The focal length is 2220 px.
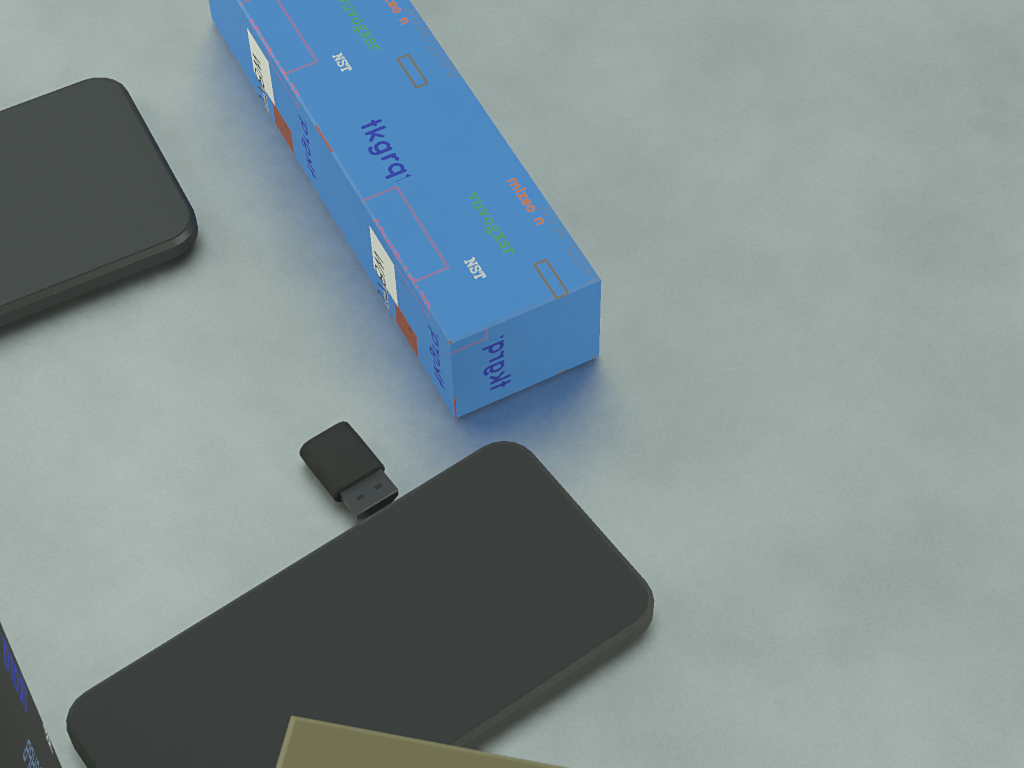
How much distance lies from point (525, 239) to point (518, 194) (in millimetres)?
17

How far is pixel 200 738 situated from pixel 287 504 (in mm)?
79

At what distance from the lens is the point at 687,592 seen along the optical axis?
60.9 cm

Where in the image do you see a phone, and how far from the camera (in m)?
(386, 629), 0.595 m

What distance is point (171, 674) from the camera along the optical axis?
58.8 cm

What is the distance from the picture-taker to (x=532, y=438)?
639 millimetres

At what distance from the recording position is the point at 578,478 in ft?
2.070

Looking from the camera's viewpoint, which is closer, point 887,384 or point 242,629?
point 242,629

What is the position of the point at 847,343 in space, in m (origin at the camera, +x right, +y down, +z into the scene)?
(0.099, -0.012, 0.656)

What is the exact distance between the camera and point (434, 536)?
2.005 ft

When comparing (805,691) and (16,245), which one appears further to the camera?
(16,245)

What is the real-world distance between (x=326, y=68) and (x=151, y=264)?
80 mm

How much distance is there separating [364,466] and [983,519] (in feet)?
0.572

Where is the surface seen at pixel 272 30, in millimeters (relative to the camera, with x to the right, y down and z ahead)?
(-73, -108, 680)

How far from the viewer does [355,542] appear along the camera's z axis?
0.610 m

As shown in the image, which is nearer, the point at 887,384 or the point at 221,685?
the point at 221,685

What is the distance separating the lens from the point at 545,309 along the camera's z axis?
0.622 meters

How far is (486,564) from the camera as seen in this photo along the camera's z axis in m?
0.606
